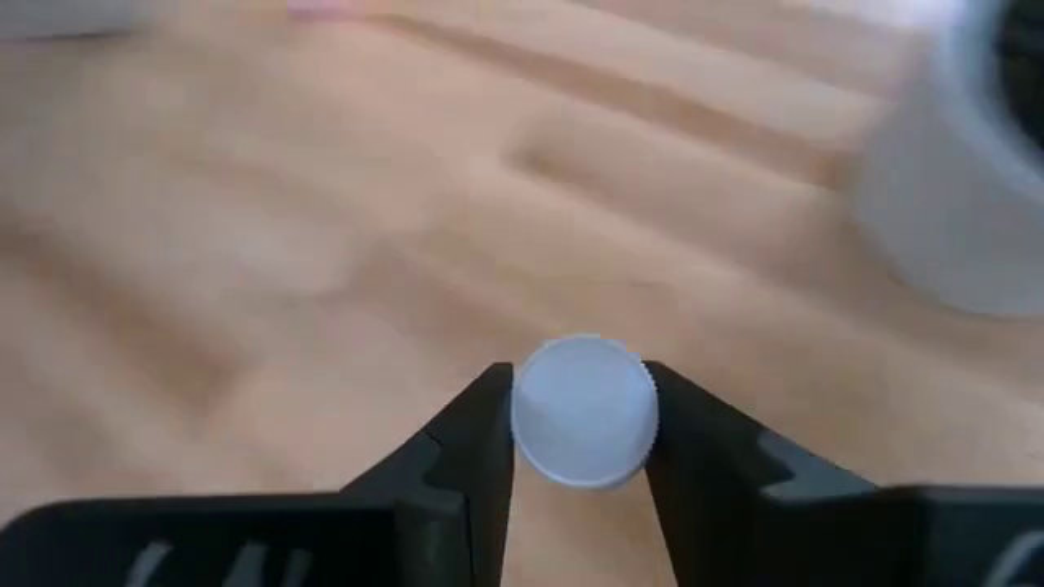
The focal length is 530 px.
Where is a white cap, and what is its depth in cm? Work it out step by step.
Pixel: (584, 408)
Endpoints: (584, 336), (584, 488)
Apparent span = 488 - 336 = 152 px
Actual span ≈ 2.6 cm
Distance from the camera = focal length × actual span / apparent span = 530 × 2.6 / 152 = 9.1 cm
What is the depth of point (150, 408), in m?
0.245
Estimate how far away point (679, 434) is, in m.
0.080
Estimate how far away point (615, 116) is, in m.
0.230
